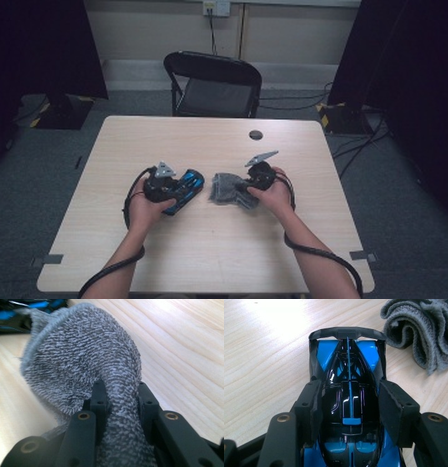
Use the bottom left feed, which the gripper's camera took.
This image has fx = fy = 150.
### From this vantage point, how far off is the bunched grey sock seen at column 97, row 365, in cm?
9.4 cm

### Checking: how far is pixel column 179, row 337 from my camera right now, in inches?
6.0 in

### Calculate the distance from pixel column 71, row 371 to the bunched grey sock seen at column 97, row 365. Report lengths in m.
0.017 m

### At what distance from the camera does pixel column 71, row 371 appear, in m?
0.096 m

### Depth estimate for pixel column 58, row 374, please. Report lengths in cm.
9.5 cm

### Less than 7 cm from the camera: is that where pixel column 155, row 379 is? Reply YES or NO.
NO

